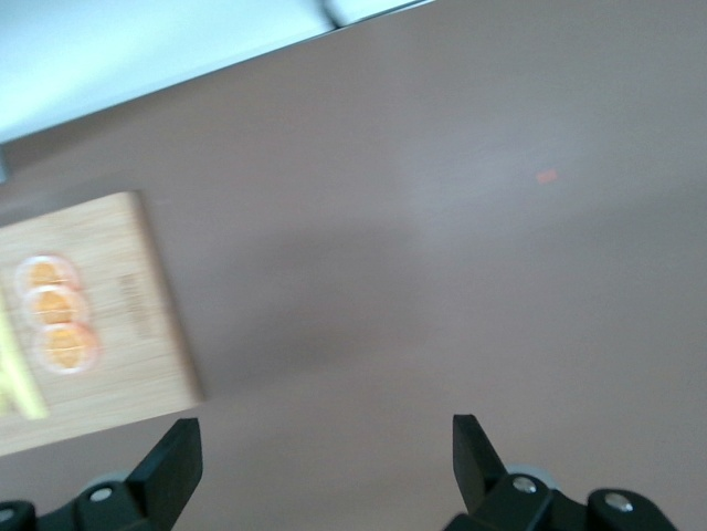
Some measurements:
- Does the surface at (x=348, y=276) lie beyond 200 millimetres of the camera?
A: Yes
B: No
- A
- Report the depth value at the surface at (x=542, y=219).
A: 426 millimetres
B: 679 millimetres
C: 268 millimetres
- A
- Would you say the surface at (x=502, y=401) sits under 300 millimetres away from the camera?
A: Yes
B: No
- B
